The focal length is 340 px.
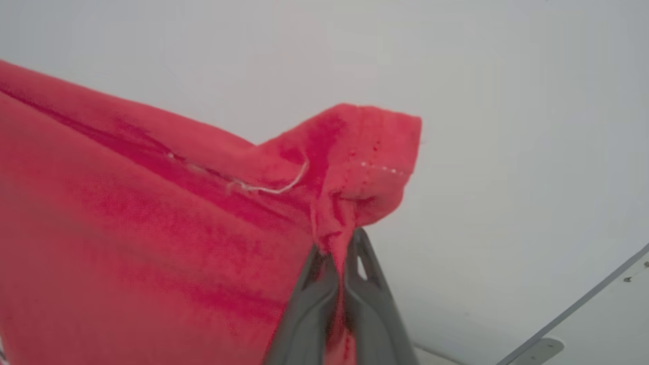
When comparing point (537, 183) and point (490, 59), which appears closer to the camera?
point (490, 59)

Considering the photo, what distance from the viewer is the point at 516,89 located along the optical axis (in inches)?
12.23

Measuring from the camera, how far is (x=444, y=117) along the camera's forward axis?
34.9cm

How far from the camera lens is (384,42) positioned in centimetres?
31.8

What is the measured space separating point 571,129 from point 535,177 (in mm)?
69

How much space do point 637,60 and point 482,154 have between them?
0.15 meters

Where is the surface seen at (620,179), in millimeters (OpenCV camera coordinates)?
(314, -3, 344)

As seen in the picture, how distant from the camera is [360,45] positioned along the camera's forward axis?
327 millimetres

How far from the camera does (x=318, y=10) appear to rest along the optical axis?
1.040 ft

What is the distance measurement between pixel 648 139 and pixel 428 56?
22.5cm

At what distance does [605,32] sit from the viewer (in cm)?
26.0

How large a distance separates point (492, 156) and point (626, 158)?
0.12m

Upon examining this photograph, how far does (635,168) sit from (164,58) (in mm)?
531

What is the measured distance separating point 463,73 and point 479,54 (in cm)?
2.2

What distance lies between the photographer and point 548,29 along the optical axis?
0.27m

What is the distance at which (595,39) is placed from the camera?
0.27 meters

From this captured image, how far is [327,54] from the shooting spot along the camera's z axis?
342 mm

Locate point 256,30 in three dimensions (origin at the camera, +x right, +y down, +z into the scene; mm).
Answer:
(-70, -159, 347)

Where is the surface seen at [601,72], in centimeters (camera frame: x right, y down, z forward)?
(24.1, -9.6, 28.0)

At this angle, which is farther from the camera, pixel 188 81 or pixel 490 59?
pixel 188 81

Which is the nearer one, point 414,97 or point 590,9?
point 590,9

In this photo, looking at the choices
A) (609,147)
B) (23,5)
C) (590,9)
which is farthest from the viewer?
(23,5)

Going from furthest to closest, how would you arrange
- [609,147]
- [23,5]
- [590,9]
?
[23,5], [609,147], [590,9]
